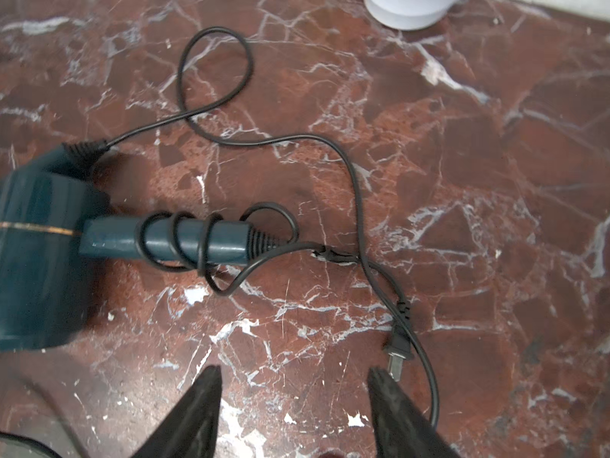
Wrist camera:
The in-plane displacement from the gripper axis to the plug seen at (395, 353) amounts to 0.075 m right and 0.073 m down.
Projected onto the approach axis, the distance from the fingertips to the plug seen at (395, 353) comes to 0.070 m.
